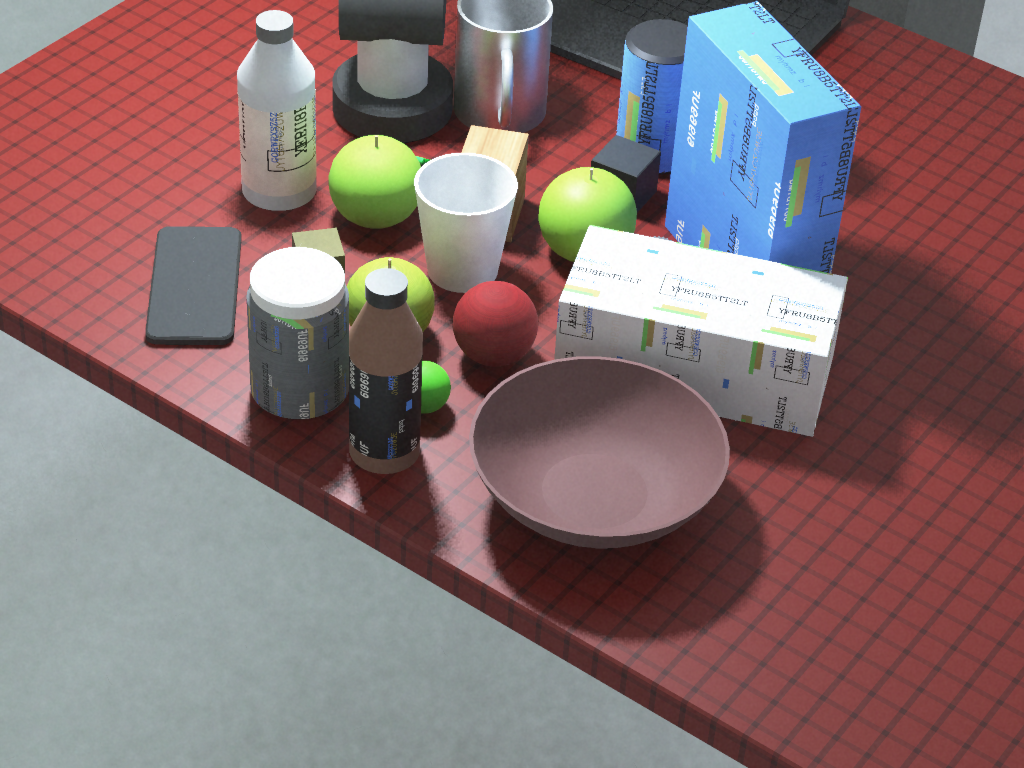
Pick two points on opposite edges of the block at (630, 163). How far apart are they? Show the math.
Physical span ≈ 5.8 cm
Opposite edges: (608, 142), (656, 189)
Span in pixels = sqrt((656 - 608)^2 + (189 - 142)^2) = 67 px
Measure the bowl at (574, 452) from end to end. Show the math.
Physical span ≈ 18.8 cm
Opposite edges: (470, 452), (729, 452)
Span in pixels = 729 - 470 = 259 px
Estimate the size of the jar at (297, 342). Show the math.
Physical span ≈ 13.0 cm
Opposite edges: (297, 247), (297, 418)
Span in pixels = 418 - 247 = 171 px
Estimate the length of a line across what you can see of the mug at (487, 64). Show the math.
Physical span ≈ 8.1 cm
Opposite edges: (455, 63), (548, 66)
Span in pixels = sqrt((548 - 455)^2 + (66 - 63)^2) = 93 px
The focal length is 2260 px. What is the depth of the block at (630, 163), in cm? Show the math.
Depth = focal length * physical span / span in pixels = 2260 * 5.8 / 67 = 195.6 cm
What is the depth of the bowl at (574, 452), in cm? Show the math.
Depth = focal length * physical span / span in pixels = 2260 * 18.8 / 259 = 164.0 cm
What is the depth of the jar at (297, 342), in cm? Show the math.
Depth = focal length * physical span / span in pixels = 2260 * 13.0 / 171 = 171.8 cm
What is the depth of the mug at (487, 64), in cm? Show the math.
Depth = focal length * physical span / span in pixels = 2260 * 8.1 / 93 = 196.8 cm
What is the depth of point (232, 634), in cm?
273.3
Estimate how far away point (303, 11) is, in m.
2.13
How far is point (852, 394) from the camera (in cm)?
176.5
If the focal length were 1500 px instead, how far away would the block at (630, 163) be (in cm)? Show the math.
Depth = focal length * physical span / span in pixels = 1500 * 5.8 / 67 = 129.9 cm
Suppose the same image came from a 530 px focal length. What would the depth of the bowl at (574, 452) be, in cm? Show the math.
Depth = focal length * physical span / span in pixels = 530 * 18.8 / 259 = 38.5 cm
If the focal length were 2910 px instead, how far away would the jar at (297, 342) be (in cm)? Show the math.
Depth = focal length * physical span / span in pixels = 2910 * 13.0 / 171 = 221.2 cm
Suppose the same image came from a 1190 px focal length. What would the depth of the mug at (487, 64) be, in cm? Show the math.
Depth = focal length * physical span / span in pixels = 1190 * 8.1 / 93 = 103.6 cm
